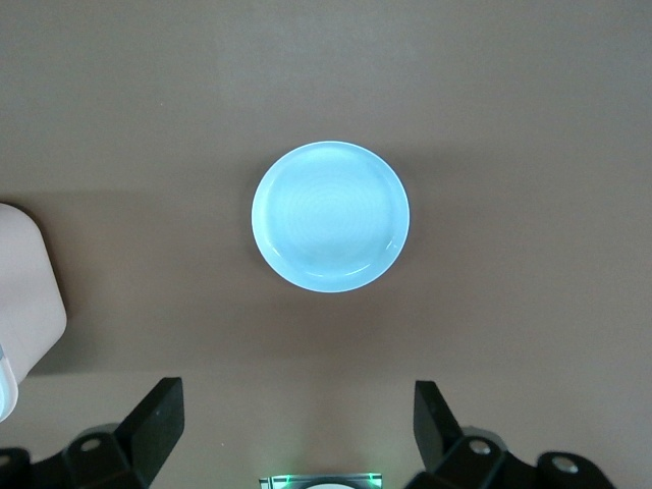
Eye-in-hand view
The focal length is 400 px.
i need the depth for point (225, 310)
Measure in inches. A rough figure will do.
roughly 21 inches

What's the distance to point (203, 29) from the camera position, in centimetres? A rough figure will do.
roughly 41 centimetres

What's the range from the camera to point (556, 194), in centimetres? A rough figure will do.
roughly 47 centimetres

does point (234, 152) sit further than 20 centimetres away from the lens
yes

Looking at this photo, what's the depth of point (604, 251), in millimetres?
roughly 496 millimetres

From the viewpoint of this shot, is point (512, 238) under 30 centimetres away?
no

